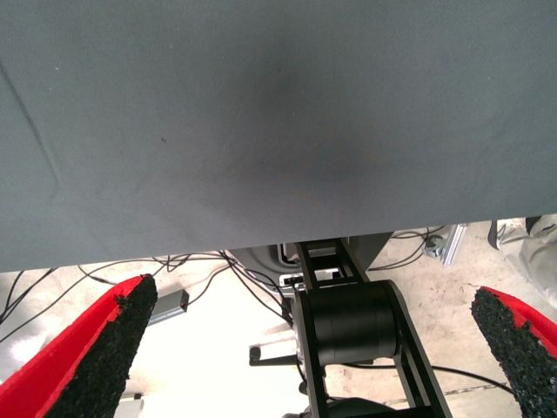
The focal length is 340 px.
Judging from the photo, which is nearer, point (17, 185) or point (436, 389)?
point (17, 185)

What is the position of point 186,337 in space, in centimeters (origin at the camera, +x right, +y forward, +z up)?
(-44.3, 153.0, -56.7)

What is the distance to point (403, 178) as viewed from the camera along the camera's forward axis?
227 millimetres

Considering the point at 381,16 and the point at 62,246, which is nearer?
the point at 381,16

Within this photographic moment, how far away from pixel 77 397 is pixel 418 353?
1.561 feet

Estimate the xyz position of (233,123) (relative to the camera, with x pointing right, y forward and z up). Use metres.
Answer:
(-0.029, 0.196, 0.052)

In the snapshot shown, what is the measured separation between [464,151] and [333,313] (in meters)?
0.362

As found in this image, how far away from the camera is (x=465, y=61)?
0.189 m

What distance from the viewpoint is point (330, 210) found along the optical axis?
0.773ft

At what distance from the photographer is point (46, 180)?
0.204m

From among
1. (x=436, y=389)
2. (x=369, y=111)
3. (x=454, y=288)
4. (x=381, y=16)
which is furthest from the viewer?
(x=454, y=288)

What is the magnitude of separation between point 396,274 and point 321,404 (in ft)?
3.525

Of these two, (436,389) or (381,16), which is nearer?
(381,16)

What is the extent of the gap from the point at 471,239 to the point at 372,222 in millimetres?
1287

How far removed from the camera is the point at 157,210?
0.730ft

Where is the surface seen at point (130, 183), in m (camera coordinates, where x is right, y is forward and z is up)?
(-0.096, 0.210, 0.018)

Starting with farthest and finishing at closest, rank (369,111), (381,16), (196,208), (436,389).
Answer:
(436,389) > (196,208) > (369,111) > (381,16)

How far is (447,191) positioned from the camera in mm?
237

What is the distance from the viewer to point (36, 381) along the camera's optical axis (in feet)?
0.197

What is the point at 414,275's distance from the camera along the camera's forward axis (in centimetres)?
141.9

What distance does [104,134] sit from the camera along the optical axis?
0.632 feet

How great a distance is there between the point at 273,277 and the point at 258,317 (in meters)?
0.562

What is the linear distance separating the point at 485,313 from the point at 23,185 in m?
0.246
